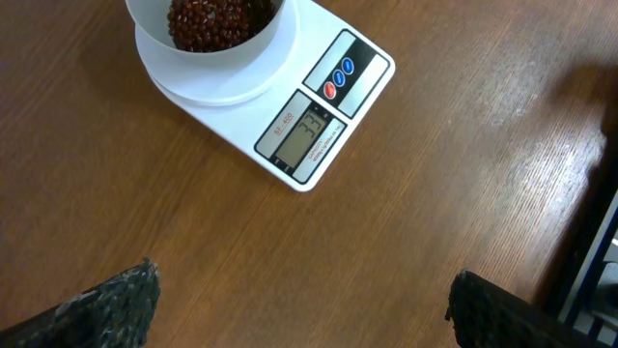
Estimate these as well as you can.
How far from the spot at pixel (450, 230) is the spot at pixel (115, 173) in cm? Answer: Approx. 31.5 centimetres
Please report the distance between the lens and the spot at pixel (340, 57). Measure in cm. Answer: Approx. 28.8 centimetres
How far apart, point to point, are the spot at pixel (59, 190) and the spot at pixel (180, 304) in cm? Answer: Approx. 15.6 centimetres
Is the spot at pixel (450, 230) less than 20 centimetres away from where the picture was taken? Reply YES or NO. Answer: NO
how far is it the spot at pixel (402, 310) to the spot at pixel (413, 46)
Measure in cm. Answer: Approx. 25.1 centimetres
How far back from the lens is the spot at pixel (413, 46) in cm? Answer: Approx. 31.3 centimetres
